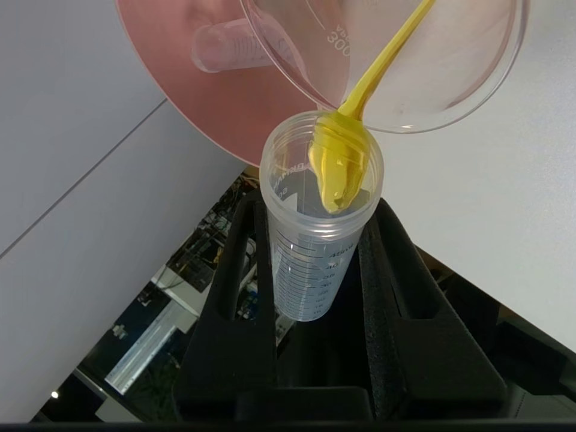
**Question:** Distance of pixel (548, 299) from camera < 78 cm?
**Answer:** Yep

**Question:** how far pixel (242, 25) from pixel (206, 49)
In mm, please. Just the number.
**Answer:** 33

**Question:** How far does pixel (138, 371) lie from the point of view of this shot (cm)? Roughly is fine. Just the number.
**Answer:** 280

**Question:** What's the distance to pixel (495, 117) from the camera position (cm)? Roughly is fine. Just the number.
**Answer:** 23

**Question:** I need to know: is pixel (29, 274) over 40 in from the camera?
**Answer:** Nope

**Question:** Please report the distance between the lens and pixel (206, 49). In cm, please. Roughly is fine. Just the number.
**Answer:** 26

